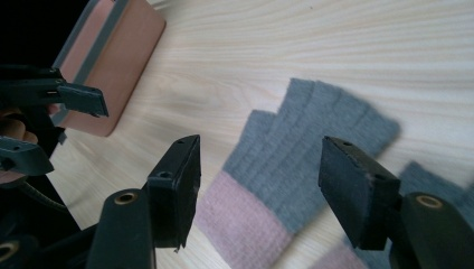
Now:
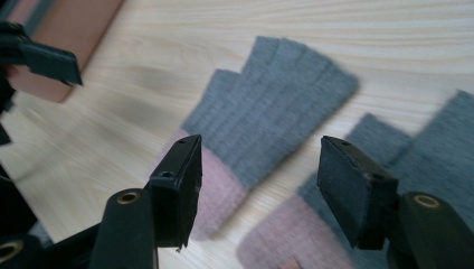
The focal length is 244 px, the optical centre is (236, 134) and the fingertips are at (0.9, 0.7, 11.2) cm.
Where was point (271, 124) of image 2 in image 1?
[312, 169]
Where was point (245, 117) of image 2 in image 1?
[285, 160]
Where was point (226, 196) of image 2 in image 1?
[272, 241]
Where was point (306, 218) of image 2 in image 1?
out of view
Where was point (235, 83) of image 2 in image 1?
[272, 125]
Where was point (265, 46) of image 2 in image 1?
[300, 89]
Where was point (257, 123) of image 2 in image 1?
[298, 168]
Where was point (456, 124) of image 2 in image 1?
out of view
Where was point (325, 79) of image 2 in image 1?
[365, 123]
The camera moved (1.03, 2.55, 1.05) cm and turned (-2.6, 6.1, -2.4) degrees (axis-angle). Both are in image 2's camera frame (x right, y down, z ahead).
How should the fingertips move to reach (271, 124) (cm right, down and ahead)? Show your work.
In image 1: (312, 169)
Lens distortion: small
Corrected for the turn = (312, 169) rotated by (2.6, -6.1, 2.4) degrees = (283, 159)
Shift in y = 159 - 124 = 35 px
Pixels from centre = 159 - 134 = 25 px
Depth = (focal length · move down - pixels from centre · move ahead) / shift = (244 · 2.55 - 25 · 1.05) / 35 = (622.2 - 26.25) / 35 = 595.95 / 35 = 17.0 cm
Right of the camera = (x - centre x) · depth / focal length = (271 - 236) · 17.0 / 244 = 2.4 cm
Down from the camera = (y - centre y) · depth / focal length = (124 - 134) · 17.0 / 244 = -0.7 cm
Offset = (right, down, depth) - fingertips = (2.4, -0.7, 17.0) - (0.9, 0.7, 11.2) = (1.5, -1.4, 5.8) cm
Between the fingers? no
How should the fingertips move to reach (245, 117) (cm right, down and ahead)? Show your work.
In image 1: (285, 160)
Lens distortion: small
Corrected for the turn = (285, 160) rotated by (2.6, -6.1, 2.4) degrees = (257, 150)
Shift in y = 150 - 117 = 33 px
Pixels from centre = 150 - 134 = 16 px
Depth = (focal length · move down - pixels from centre · move ahead) / shift = (244 · 2.55 - 16 · 1.05) / 33 = (622.2 - 16.8) / 33 = 605.4 / 33 = 18.3 cm
Right of the camera = (x - centre x) · depth / focal length = (245 - 236) · 18.3 / 244 = 0.7 cm
Down from the camera = (y - centre y) · depth / focal length = (117 - 134) · 18.3 / 244 = -1.3 cm
Offset = (right, down, depth) - fingertips = (0.7, -1.3, 18.3) - (0.9, 0.7, 11.2) = (-0.2, -2.0, 7.1) cm
Between the fingers? no
